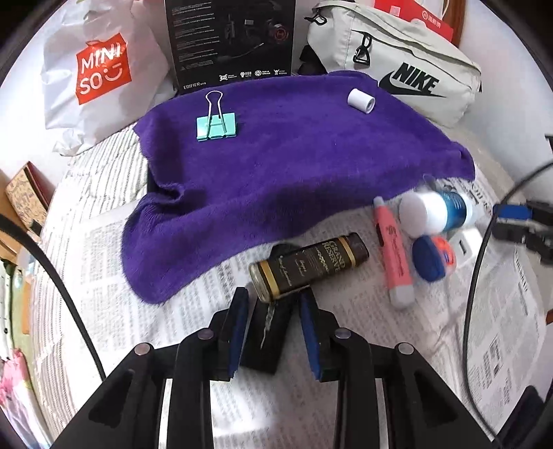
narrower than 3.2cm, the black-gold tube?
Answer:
yes
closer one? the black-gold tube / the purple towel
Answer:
The black-gold tube is closest.
